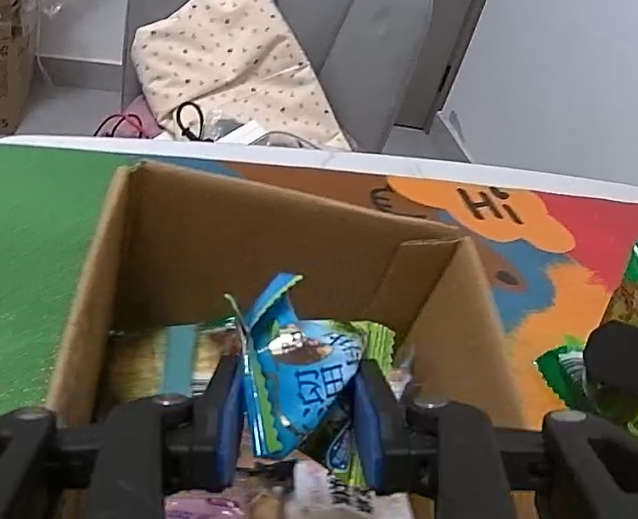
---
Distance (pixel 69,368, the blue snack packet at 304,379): 77 mm
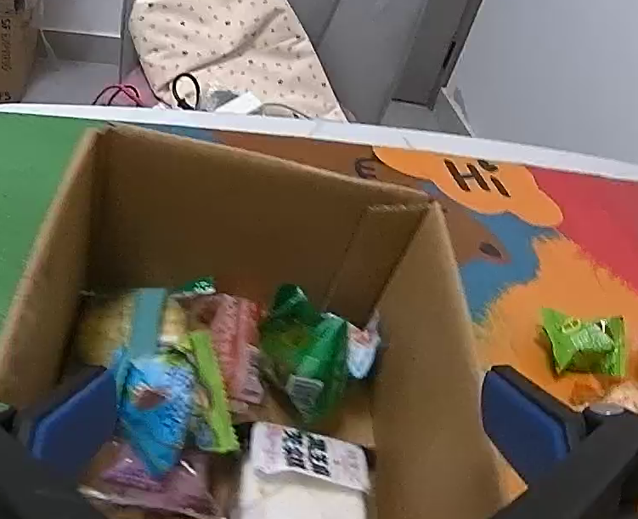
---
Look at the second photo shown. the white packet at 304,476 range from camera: 230 mm
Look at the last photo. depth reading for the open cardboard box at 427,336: 251 mm
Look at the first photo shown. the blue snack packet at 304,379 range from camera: 136 mm
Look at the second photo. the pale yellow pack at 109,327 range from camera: 257 mm
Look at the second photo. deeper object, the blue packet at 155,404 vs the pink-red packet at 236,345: the pink-red packet
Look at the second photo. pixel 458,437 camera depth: 207 mm
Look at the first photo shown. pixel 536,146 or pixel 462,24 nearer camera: pixel 536,146
